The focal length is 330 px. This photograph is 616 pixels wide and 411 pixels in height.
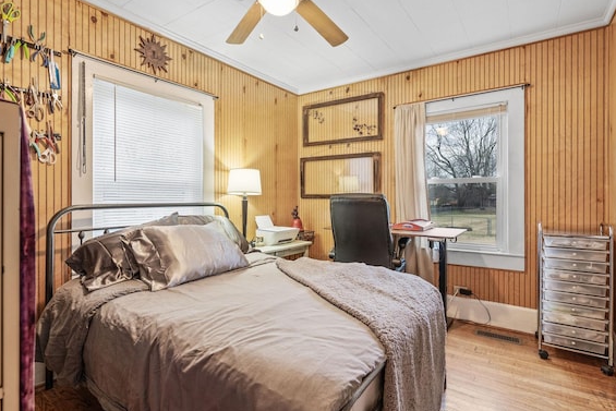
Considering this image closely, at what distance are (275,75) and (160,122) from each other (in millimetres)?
1606

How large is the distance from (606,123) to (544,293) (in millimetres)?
1473

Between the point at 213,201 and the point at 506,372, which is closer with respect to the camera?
the point at 506,372

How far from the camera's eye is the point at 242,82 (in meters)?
3.63

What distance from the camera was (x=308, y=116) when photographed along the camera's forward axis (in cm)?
438

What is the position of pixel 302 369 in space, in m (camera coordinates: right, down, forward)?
(-0.02, 0.50, 1.02)

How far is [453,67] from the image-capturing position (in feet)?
10.8

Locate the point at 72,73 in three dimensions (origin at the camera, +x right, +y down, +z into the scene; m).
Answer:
(-1.66, -0.93, 2.34)

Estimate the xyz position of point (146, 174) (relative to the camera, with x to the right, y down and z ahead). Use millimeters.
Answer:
(-1361, -262, 2813)

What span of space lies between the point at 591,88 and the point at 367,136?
6.78 ft

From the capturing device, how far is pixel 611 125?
2.49 metres

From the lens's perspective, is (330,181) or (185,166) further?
(330,181)

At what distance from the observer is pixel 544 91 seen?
285cm

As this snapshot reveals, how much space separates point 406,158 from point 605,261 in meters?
1.84

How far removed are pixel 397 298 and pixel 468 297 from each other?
209 centimetres

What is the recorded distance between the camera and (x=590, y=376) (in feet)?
7.38

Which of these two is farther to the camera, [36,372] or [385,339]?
[36,372]

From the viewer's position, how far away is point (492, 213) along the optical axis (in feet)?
10.6

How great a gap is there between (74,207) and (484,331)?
3.46 metres

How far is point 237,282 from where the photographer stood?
6.54 feet

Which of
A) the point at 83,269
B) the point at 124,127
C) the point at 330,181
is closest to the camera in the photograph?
the point at 83,269

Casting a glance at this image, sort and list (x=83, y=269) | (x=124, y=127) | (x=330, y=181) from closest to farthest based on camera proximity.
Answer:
(x=83, y=269) → (x=124, y=127) → (x=330, y=181)

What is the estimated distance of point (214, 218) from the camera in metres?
2.80
